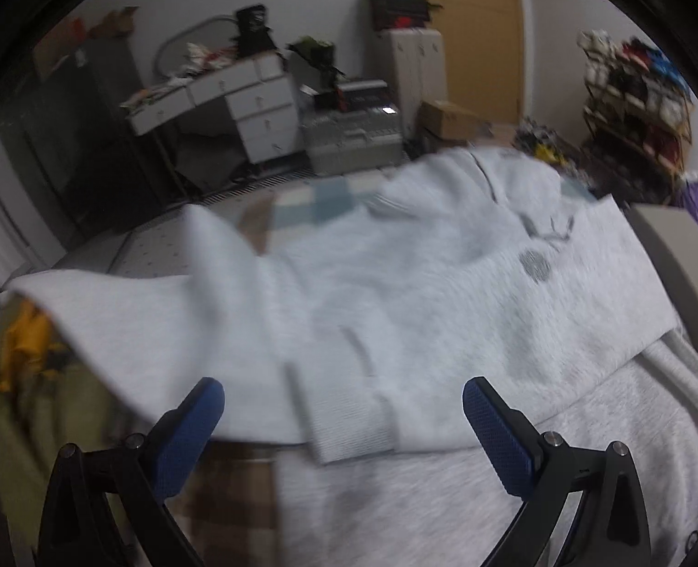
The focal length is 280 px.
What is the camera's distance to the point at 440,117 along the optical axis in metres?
1.070

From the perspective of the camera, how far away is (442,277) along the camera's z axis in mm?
286

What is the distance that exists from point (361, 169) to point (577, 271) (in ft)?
3.814

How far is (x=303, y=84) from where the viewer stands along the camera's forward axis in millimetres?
1316

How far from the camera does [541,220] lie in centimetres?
31.4

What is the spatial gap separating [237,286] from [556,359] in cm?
30.5

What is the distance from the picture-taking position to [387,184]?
15.34 inches

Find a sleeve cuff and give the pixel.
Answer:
[347, 422]

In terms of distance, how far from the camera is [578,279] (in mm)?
263

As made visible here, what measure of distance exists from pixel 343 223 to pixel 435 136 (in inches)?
41.36

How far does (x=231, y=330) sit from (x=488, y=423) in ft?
0.638

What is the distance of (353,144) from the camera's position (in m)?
1.189

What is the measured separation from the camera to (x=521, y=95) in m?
1.454

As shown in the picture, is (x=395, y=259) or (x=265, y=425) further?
(x=395, y=259)

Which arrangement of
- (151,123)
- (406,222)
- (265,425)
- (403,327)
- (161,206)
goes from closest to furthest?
(265,425)
(403,327)
(406,222)
(151,123)
(161,206)

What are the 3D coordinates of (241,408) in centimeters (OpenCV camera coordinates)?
(-7.9, 9.1, 18.5)

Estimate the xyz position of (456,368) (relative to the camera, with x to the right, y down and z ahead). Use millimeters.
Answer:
(94, 73, 228)
